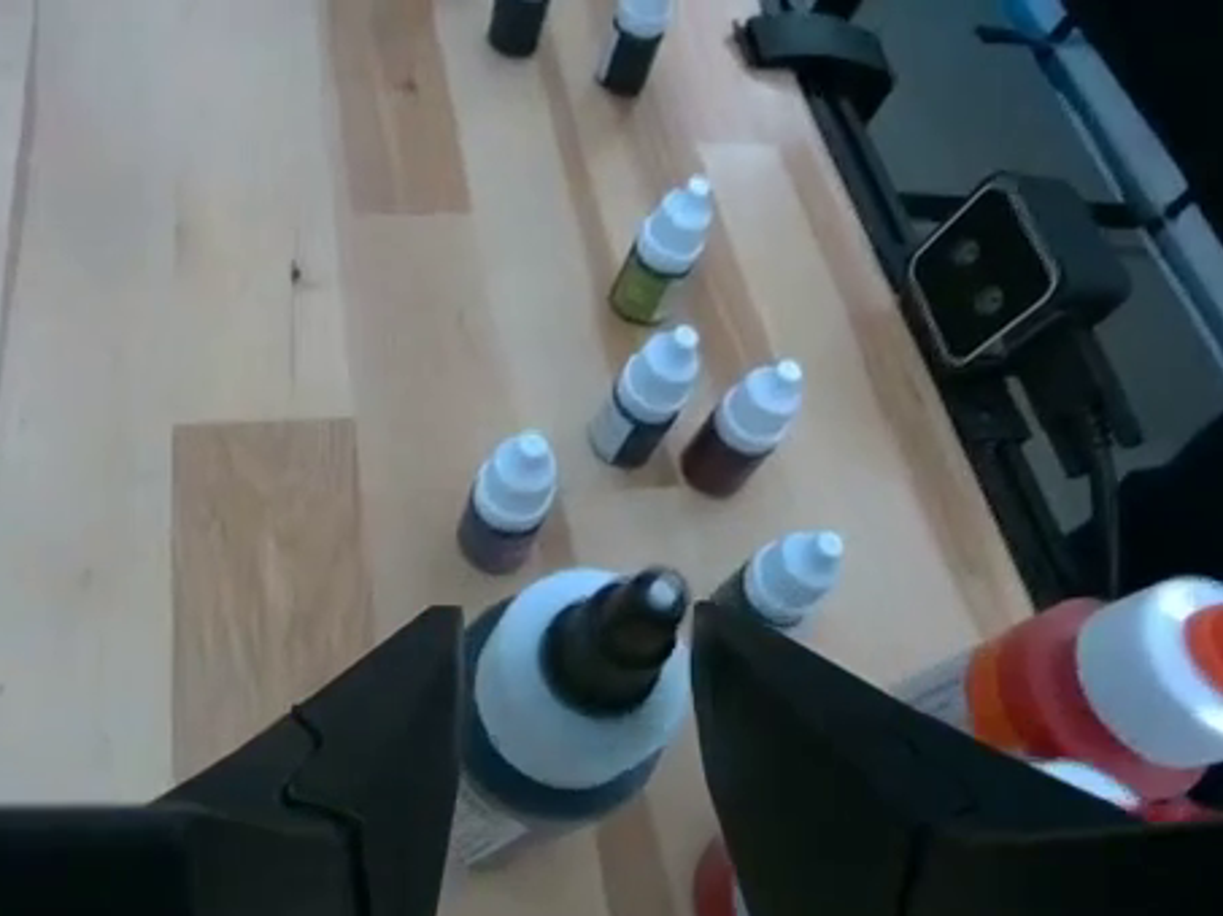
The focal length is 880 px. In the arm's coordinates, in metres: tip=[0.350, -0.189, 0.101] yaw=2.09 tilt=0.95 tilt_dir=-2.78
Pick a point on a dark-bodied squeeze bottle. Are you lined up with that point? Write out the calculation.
Dark-bodied squeeze bottle: at (568, 709)
Where the gripper would land if lowered straight down: (586, 646)
Offset right in the image ≈ 0.000 m
Offset up in the image ≈ -0.007 m
Image right, in the arm's axes = (cos(yaw), sin(yaw)) = (cos(2.09), sin(2.09)) = (-0.496, 0.868)
Image up, in the arm's axes = (-sin(yaw), cos(yaw)) = (-0.868, -0.496)
Move = offset right × image right + offset up × image up = 0.000 × (-0.496, 0.868) + (-0.007) × (-0.868, -0.496) = (0.006, 0.003) m
New position = tip + move = (0.350, -0.189) + (0.006, 0.003) = (0.356, -0.186) m
Distance to move = √(0.006² + 0.003²) = 0.007 m
Lined up (within 0.02 m)? 0.007 < 0.02, so yes
